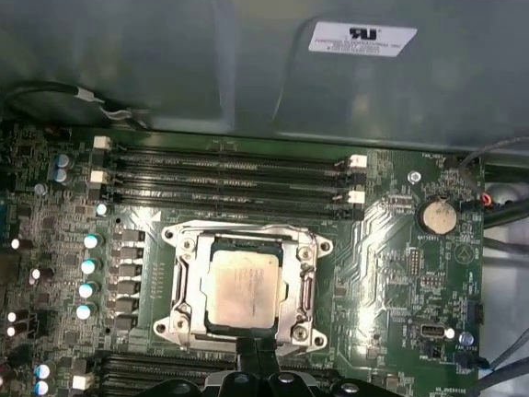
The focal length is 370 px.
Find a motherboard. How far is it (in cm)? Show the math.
Pixel: (162, 246)
Opposite edges: (13, 276), (482, 307)
Size in the image = sqrt((482 - 13)^2 + (307 - 276)^2) = 470 px
Actual size: about 27.9 cm
Distance from the camera = focal length * actual size / size in the image = 370 * 27.9 / 470 = 22.0 cm
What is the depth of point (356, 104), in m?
0.167
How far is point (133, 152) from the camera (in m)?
0.221
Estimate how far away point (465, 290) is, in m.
0.217
